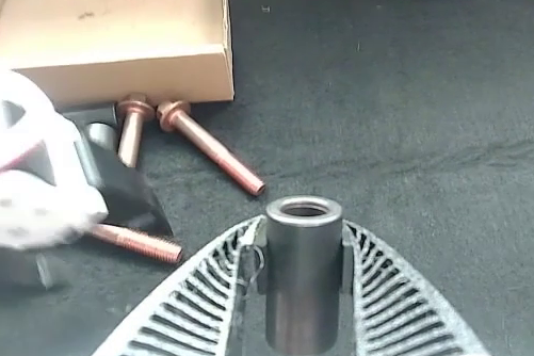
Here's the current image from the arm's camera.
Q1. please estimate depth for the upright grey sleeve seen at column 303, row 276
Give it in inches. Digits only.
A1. 4.7

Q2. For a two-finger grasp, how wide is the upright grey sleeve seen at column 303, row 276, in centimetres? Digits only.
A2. 2.0

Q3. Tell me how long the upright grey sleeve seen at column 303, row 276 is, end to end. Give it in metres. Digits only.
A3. 0.040

